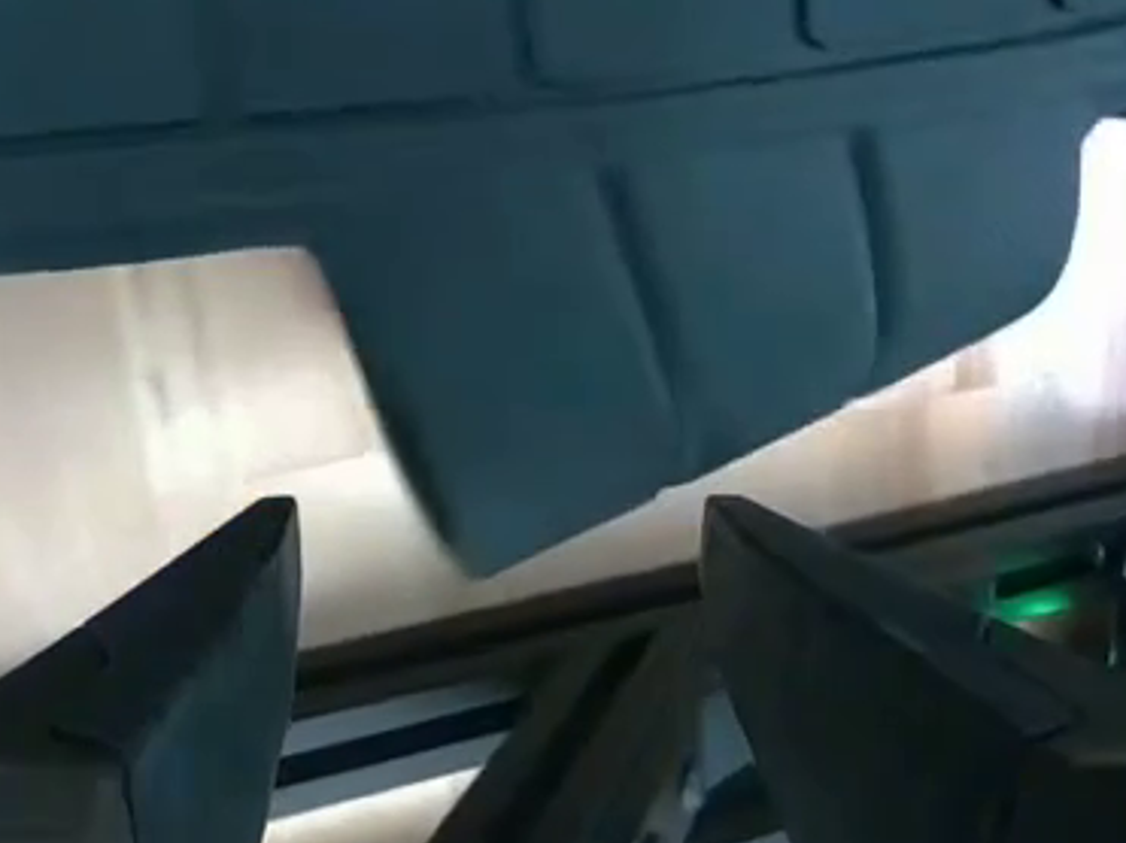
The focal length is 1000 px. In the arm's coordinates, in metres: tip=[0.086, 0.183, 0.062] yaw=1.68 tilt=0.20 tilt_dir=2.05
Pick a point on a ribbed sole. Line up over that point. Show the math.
Ribbed sole: pixel (377, 162)
Going straight down, the gripper lands at: (421, 364)
Offset right in the picture ≈ -0.018 m
Offset up in the picture ≈ 0.043 m
Picture right, in the arm's axes = (cos(yaw), sin(yaw)) = (cos(1.68), sin(1.68)) = (-0.109, 0.994)
Picture up, in the arm's axes = (-sin(yaw), cos(yaw)) = (-0.994, -0.109)
Move = offset right × picture right + offset up × picture up = -0.018 × (-0.109, 0.994) + 0.043 × (-0.994, -0.109) = (-0.041, -0.023) m
Target = tip + move = (0.086, 0.183) + (-0.041, -0.023) = (0.045, 0.160) m
Length of the move = √((-0.041)² + (-0.023)²) = 0.047 m
Lined up before moving (within 0.02 m)? 0.047 ≥ 0.02, so no
